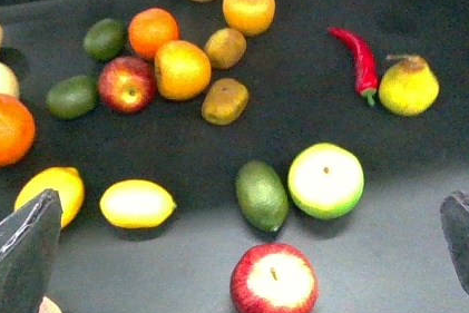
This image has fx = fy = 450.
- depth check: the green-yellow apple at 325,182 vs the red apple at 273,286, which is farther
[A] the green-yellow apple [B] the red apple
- A
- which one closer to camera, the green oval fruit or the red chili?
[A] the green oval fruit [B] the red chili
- A
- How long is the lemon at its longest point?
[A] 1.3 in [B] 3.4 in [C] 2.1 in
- B
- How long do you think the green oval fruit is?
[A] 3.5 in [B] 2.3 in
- A
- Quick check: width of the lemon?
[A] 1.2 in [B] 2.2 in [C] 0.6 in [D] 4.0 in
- B
